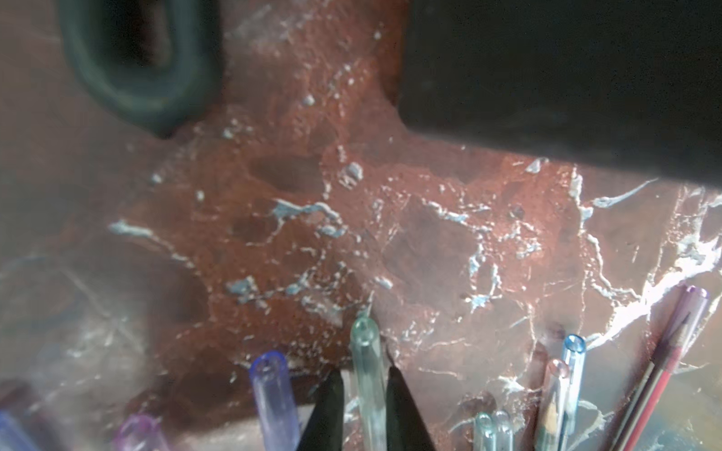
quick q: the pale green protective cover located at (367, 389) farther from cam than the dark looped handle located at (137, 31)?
yes
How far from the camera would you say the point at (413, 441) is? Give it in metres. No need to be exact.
0.07
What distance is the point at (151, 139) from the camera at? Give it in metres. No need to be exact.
0.06
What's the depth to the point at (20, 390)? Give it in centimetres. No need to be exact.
7
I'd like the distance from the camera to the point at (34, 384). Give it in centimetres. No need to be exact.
7
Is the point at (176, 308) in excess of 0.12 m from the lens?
no
